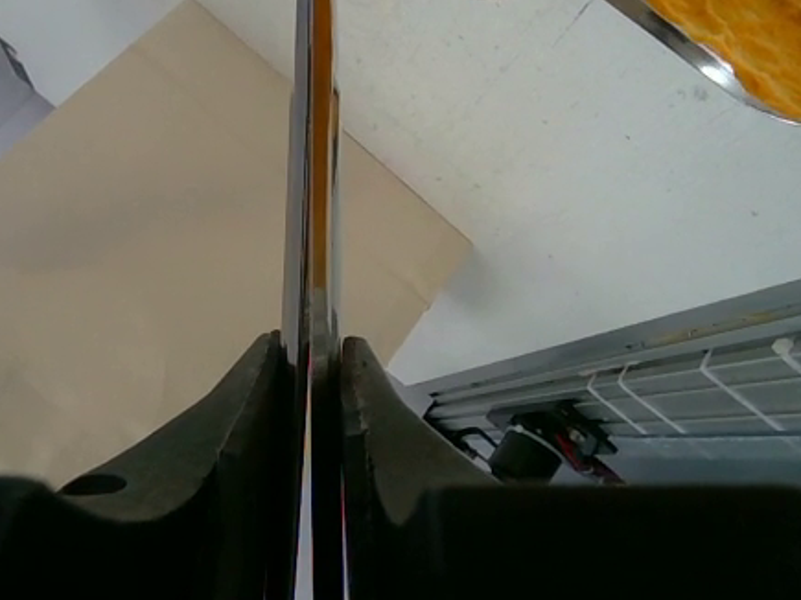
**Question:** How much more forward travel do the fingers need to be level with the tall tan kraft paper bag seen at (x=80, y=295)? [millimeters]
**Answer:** 191 millimeters in the pointing direction.

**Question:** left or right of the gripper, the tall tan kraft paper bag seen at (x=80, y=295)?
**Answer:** It's left for the tall tan kraft paper bag seen at (x=80, y=295).

